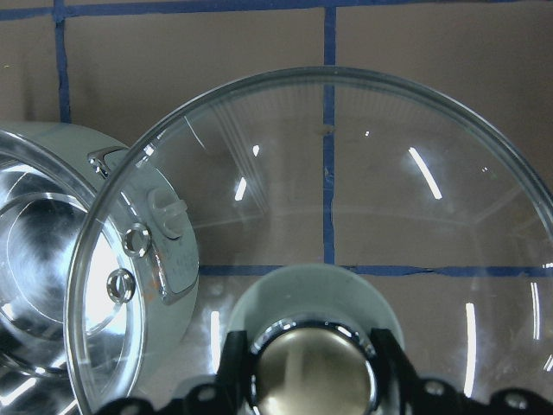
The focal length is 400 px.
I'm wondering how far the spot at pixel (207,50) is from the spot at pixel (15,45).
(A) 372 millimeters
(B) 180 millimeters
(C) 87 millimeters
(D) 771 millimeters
B
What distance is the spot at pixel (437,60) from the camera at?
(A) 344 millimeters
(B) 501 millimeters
A
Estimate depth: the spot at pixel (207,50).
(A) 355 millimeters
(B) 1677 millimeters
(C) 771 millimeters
A
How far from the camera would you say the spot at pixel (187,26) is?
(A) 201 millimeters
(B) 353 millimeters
B
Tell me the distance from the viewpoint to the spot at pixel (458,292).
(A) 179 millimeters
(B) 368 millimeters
B
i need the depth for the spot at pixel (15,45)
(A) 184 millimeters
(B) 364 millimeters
B
